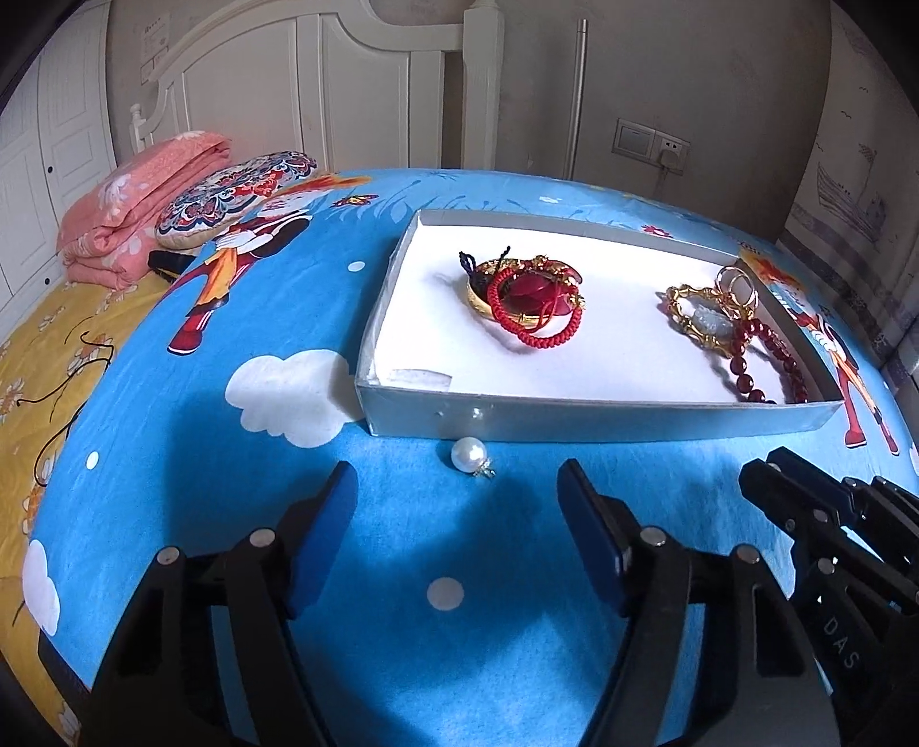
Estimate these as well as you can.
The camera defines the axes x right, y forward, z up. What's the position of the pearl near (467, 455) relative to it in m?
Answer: 0.003, 0.134, -0.029
